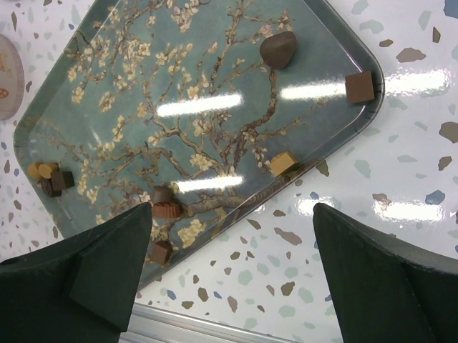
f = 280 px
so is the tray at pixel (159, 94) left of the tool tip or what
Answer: Yes
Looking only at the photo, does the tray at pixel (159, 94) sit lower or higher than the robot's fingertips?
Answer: Higher
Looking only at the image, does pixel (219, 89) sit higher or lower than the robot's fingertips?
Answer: Higher
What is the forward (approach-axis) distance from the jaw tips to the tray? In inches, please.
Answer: About 8 inches
